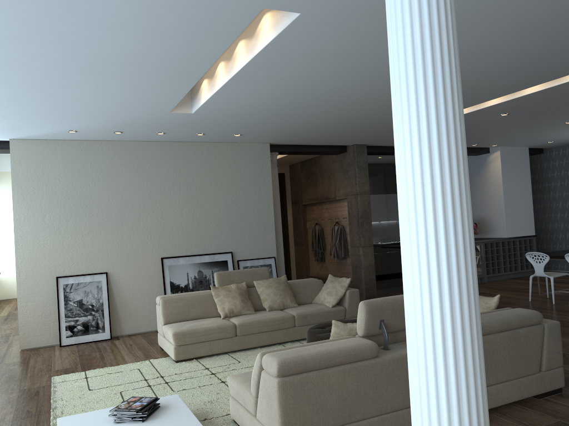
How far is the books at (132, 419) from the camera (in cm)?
365.1
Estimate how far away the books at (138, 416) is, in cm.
364.7
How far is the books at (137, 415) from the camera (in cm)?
364.7
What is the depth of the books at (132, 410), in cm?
365.2
